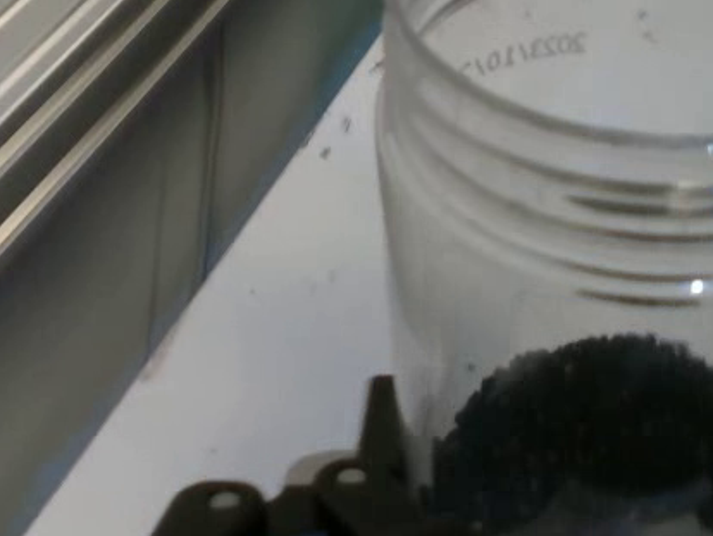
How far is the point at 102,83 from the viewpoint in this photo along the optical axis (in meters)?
0.46

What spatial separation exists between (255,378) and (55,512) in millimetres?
66

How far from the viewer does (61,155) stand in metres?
0.46

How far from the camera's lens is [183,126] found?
2.157 feet

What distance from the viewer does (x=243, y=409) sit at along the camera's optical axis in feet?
1.00

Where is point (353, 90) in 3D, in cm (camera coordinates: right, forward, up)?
(-0.1, 39.1, 6.7)

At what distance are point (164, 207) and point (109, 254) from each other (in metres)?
0.06

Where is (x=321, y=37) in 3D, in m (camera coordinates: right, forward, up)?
(-0.027, 0.800, 0.178)

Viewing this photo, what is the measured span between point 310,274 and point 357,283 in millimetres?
16

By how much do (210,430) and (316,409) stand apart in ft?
0.10

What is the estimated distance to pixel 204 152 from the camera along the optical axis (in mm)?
693

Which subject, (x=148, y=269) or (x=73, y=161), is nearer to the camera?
(x=73, y=161)

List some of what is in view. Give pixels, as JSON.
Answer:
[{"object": "jar", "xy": [650, 261]}, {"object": "seeds", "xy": [613, 424]}]

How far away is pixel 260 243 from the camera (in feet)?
1.14

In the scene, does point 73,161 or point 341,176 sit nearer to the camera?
point 341,176

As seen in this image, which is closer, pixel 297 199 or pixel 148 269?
pixel 297 199

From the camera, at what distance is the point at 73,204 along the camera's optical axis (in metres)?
0.57

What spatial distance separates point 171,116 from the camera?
64.1 centimetres
